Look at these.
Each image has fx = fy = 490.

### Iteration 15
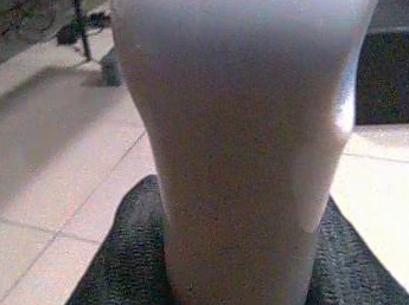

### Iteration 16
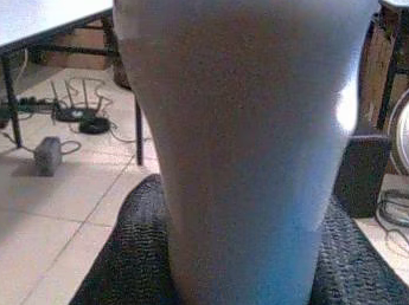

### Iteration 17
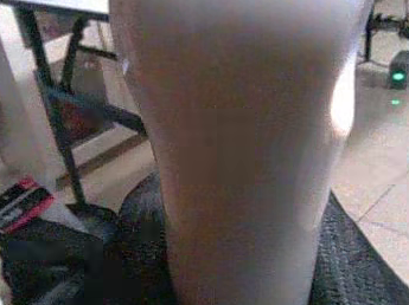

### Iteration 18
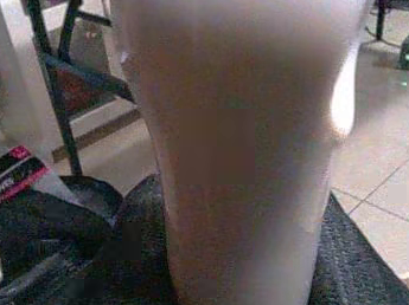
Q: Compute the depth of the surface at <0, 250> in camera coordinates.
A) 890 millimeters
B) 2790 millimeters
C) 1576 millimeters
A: A
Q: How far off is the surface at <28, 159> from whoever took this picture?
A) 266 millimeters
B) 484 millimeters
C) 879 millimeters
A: C
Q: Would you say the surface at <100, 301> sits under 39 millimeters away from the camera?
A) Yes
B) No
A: B
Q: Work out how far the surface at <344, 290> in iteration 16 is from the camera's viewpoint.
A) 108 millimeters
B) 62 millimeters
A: B
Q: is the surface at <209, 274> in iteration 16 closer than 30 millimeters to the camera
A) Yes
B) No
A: B
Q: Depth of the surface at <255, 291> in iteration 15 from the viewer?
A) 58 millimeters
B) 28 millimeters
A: A
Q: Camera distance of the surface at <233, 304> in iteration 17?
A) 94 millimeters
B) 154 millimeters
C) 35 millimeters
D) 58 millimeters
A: D
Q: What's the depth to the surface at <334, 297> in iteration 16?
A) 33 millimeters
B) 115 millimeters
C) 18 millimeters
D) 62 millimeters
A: D
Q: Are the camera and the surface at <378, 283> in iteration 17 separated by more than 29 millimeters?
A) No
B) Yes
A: B
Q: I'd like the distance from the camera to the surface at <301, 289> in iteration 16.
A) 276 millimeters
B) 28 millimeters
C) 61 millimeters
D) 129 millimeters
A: C
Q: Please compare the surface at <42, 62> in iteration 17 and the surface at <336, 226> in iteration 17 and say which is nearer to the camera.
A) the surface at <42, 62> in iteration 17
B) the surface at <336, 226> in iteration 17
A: B
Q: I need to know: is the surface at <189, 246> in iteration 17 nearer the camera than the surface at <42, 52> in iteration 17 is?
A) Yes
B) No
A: A
